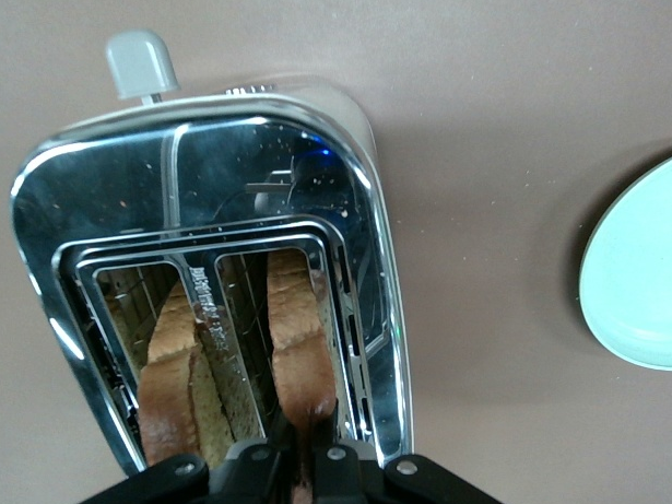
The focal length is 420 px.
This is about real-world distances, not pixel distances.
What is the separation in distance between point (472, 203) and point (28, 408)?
0.493 meters

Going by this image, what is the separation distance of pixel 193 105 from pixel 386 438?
0.540ft

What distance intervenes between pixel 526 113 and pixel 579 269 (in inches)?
5.51

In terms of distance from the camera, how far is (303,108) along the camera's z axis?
14.5 cm

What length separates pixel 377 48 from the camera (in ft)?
0.966

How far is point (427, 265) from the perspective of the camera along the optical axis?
0.357m

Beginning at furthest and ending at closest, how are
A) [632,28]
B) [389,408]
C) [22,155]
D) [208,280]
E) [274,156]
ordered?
[22,155] → [632,28] → [389,408] → [208,280] → [274,156]

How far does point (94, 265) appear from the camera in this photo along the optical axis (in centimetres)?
16.6

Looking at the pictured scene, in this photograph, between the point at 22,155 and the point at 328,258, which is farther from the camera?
the point at 22,155

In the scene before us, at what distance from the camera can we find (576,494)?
0.460 metres

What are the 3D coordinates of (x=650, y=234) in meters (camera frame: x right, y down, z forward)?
(0.249, -0.014, 0.332)

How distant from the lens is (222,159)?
5.76 inches

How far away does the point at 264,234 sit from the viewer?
157mm

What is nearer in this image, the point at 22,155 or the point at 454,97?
the point at 454,97

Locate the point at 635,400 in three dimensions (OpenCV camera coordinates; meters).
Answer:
(0.290, 0.144, 0.405)

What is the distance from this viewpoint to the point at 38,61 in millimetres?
307

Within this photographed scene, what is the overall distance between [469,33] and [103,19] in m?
0.252
